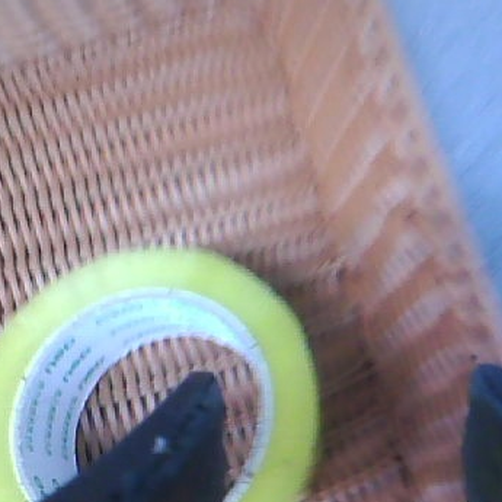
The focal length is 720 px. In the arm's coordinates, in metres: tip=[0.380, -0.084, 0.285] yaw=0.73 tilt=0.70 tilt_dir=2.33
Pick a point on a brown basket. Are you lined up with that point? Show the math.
Brown basket: at (93, 93)
Spot straight below the gripper: (334, 481)
Error right in the image ≈ -0.105 m
Error up in the image ≈ 0.152 m
Image right, in the arm's axes = (cos(yaw), sin(yaw)) = (cos(0.73), sin(0.73)) = (0.745, 0.667)
Image up, in the arm's axes = (-sin(yaw), cos(yaw)) = (-0.667, 0.745)
Move = error right * image right + error up * image up = -0.105 * (0.745, 0.667) + 0.152 * (-0.667, 0.745) = (-0.180, 0.043) m
Goal = tip + move = (0.380, -0.084) + (-0.180, 0.043) = (0.200, -0.041) m
Length of the move = sqrt((-0.180)^2 + 0.043^2) = 0.185 m
Lined up (within 0.02 m)? 0.185 >= 0.02, so no
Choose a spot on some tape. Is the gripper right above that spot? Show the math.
Tape: at (131, 300)
Spot straight below the gripper: (334, 481)
Error right in the image ≈ -0.067 m
Error up in the image ≈ 0.052 m
Image right, in the arm's axes = (cos(yaw), sin(yaw)) = (cos(0.73), sin(0.73)) = (0.745, 0.667)
Image up, in the arm's axes = (-sin(yaw), cos(yaw)) = (-0.667, 0.745)
Move = error right * image right + error up * image up = -0.067 * (0.745, 0.667) + 0.052 * (-0.667, 0.745) = (-0.085, -0.006) m
Goal = tip + move = (0.380, -0.084) + (-0.085, -0.006) = (0.295, -0.090) m
Length of the move = sqrt((-0.085)^2 + (-0.006)^2) = 0.085 m
Lined up (within 0.02 m)? 0.085 >= 0.02, so no
